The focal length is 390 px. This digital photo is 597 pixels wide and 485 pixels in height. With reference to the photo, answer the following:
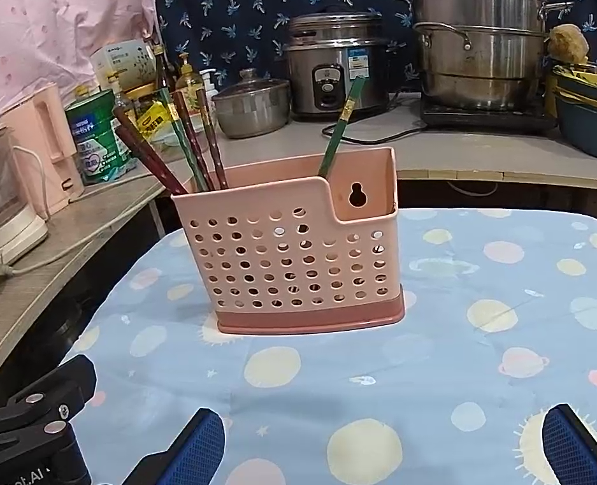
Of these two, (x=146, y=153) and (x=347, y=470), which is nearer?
(x=347, y=470)

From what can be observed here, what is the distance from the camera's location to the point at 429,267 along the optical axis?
40.4cm

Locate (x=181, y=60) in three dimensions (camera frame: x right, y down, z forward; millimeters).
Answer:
(-349, -514, 1004)

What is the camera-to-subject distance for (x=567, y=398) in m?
0.226

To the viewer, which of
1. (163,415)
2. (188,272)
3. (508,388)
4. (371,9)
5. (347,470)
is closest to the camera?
(347,470)

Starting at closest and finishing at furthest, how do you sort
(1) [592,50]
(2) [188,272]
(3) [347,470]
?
(3) [347,470]
(2) [188,272]
(1) [592,50]

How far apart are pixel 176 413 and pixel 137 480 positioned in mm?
254

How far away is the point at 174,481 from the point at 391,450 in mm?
198

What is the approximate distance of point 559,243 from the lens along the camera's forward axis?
40.0 centimetres

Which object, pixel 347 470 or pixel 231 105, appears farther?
pixel 231 105

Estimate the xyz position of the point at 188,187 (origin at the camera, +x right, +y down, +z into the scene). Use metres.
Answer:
(-0.103, -0.052, 0.355)

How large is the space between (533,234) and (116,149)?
85.5 centimetres

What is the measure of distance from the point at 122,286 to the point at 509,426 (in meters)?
0.486

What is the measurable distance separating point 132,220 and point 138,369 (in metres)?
0.387

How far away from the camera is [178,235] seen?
614 mm

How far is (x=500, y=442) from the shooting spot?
215mm

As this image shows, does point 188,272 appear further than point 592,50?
No

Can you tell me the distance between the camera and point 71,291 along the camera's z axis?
61.7cm

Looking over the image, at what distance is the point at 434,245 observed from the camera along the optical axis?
0.441 meters

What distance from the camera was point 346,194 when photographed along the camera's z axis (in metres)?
0.354

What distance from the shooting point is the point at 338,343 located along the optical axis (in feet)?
1.100

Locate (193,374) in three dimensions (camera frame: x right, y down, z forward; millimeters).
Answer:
(-100, 116, 340)

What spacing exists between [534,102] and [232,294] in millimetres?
738
